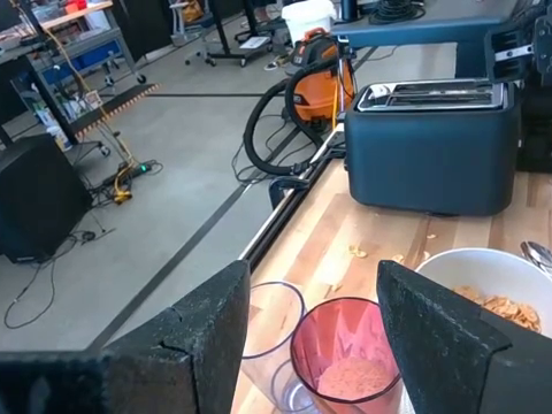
Which direction and how far sideways to align the fingertips with the tumbler at pixel (346, 362) in centimeters? Roughly is fine.
Right 5 centimeters
Tell me the along-axis distance from the gripper's tips to the tumbler at pixel (346, 362). (Unit: centimeters) Roughly is fine.
~18 centimeters
Determine, in the wrist camera frame, whether the TCP must shift up or down to point straight at the tumbler at pixel (346, 362).
Down
